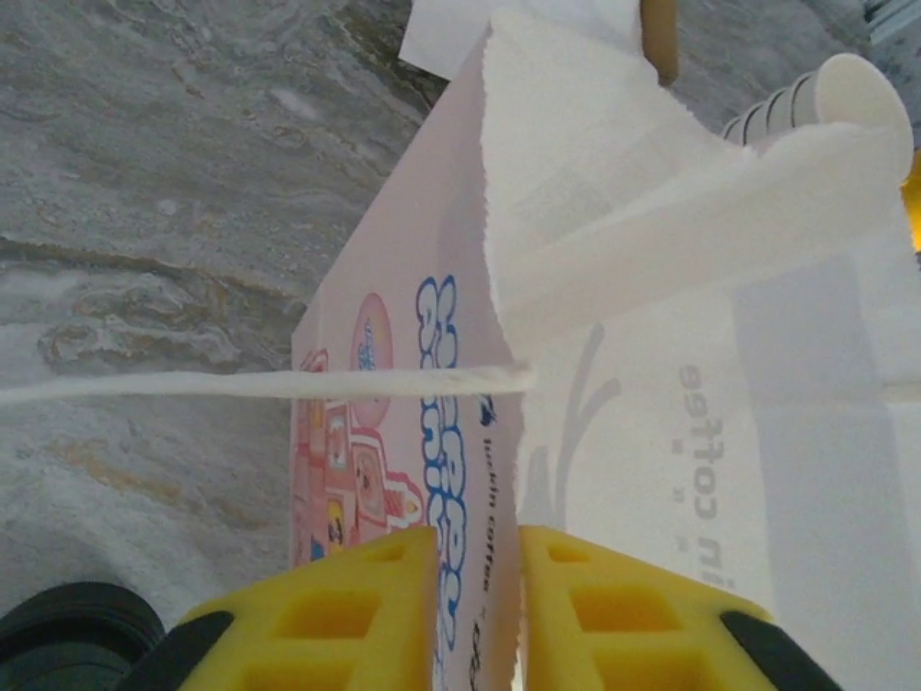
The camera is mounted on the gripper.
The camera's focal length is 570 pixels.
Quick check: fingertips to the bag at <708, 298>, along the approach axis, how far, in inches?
3 in.
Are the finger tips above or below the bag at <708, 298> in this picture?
Below.
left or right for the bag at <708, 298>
Right.
